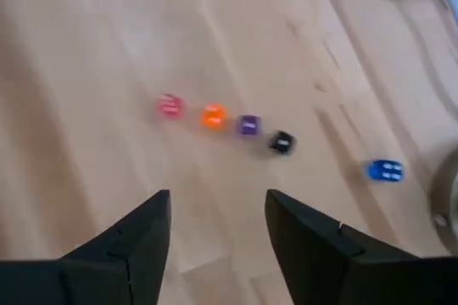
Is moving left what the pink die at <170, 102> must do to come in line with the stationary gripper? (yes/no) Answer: No.
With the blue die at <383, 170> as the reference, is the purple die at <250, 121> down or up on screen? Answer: up
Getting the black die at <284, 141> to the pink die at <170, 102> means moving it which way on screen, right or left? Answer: left
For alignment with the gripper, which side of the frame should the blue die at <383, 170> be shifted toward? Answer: left
